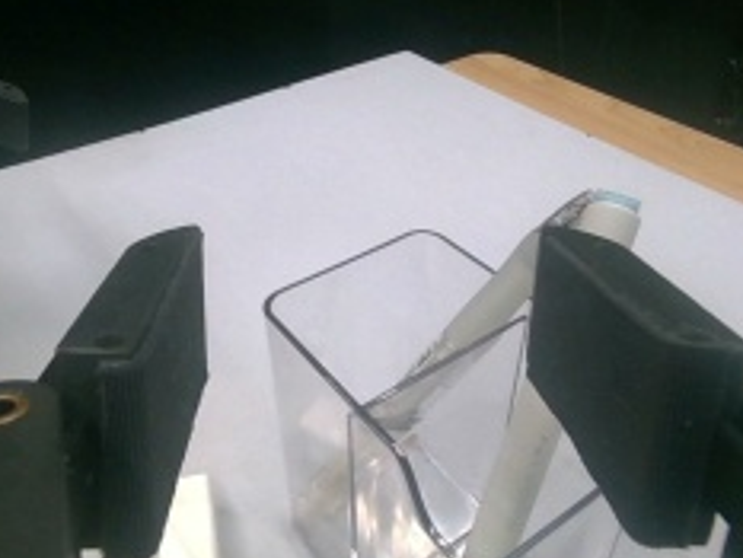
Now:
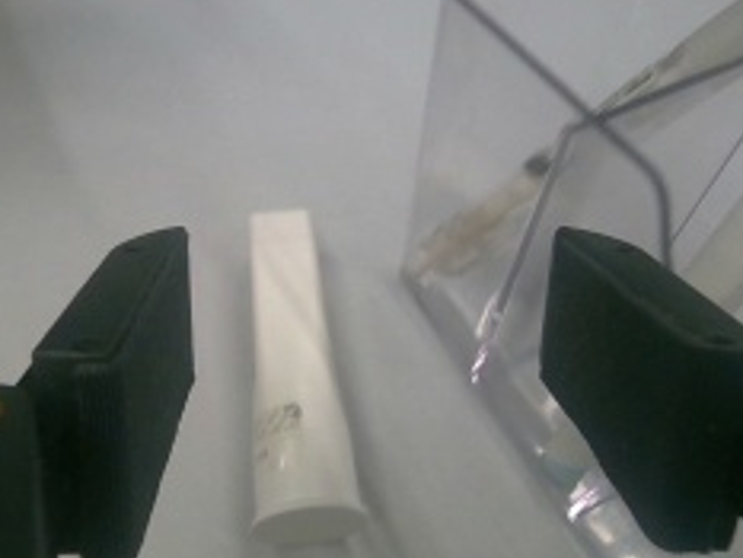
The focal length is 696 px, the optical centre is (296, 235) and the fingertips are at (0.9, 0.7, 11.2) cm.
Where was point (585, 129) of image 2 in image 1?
[356, 417]
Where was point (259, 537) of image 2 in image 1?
out of view
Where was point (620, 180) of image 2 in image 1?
[385, 453]
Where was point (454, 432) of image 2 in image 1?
out of view
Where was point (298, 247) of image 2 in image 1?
[197, 507]
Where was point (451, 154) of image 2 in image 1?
[321, 411]
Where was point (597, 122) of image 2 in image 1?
[362, 412]
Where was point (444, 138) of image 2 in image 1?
[316, 400]
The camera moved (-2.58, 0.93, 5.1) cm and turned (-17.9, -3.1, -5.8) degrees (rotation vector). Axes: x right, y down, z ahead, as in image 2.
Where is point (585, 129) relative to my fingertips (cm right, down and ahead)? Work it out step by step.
Same point in image 1: (356, 417)
Lens distortion: small
Without the rotation = (356, 417) rotated by (17.9, 3.1, 5.8) degrees = (384, 203)
Disparity in x = 384 - 585 = -201 px
Pixels from centre = 384 - 296 = 88 px
Depth = (focal length × move right - pixels from centre × move ahead) / disparity = (696 × (-2.58) - 88 × 5.1) / (-201) = (-1795.68 - 448.8) / (-201) = -2244.48 / (-201) = 11.2 cm
Right of the camera = (x - centre x) × depth / focal length = (585 - 296) × 11.2 / 696 = 4.7 cm
Down from the camera = (y - centre y) × depth / focal length = (129 - 235) × 11.2 / 696 = -1.7 cm
From the fingertips = (right, down, depth) - fingertips = (4.7, -1.7, 11.2) - (0.9, 0.7, 11.2) = (3.8, -2.4, 0.0) cm
Would the fingertips close on that exact spot? no
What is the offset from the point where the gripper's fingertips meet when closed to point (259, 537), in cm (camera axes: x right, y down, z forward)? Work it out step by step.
Same point in image 1: out of view, so can't triangulate
Depth by eye ≈ 15.8 cm
Right of the camera = (x - centre x) × depth / focal length = (259 - 296) × 15.8 / 696 = -0.8 cm
Down from the camera = (y - centre y) × depth / focal length = (537 - 235) × 15.8 / 696 = 6.9 cm
From the fingertips = (right, down, depth) - fingertips = (-0.8, 6.9, 15.8) - (0.9, 0.7, 11.2) = (-1.7, 6.2, 4.6) cm
Would the fingertips close on that exact spot? no
